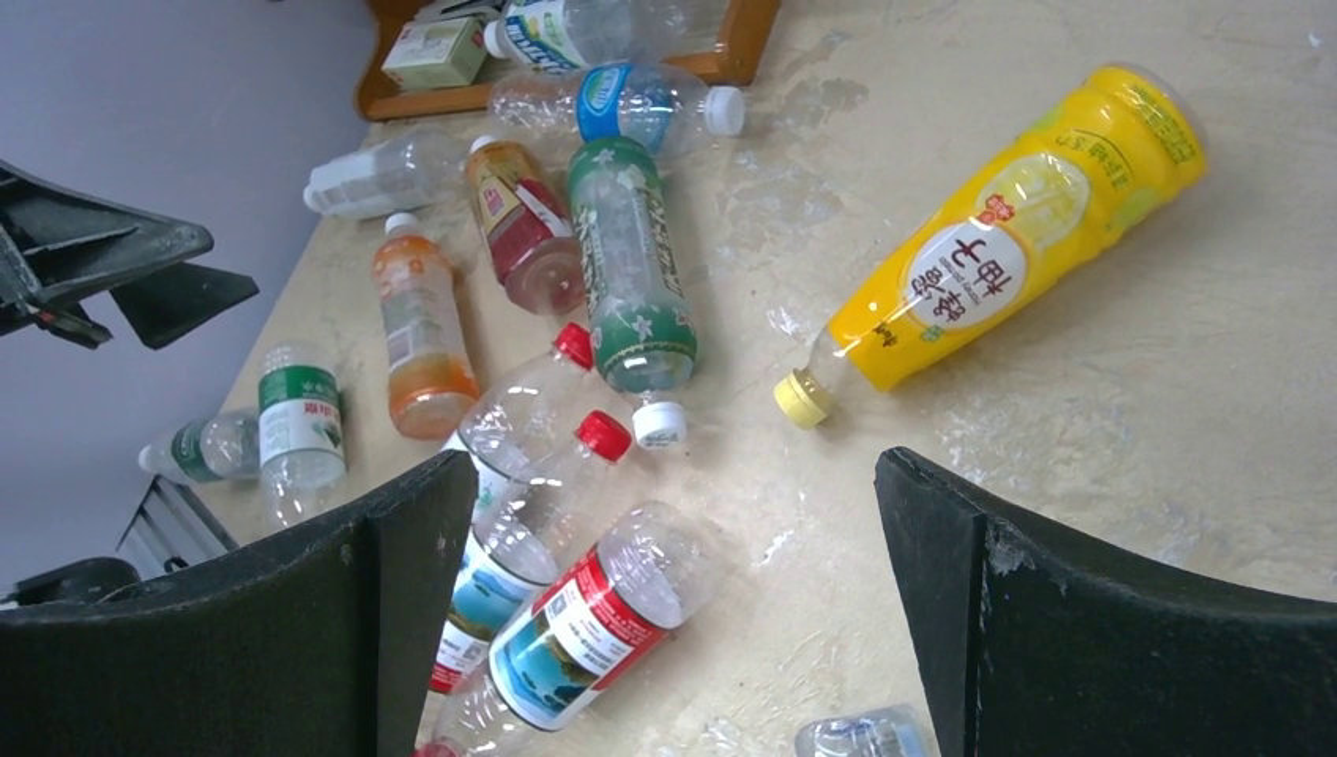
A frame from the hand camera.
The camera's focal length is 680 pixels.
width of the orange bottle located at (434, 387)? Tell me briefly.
Around 5.6 centimetres, I'd say.

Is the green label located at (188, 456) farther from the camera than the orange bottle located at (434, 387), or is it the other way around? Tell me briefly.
The green label is farther.

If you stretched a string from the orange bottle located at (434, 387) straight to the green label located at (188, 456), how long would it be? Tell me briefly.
My estimate is 33.2 centimetres.

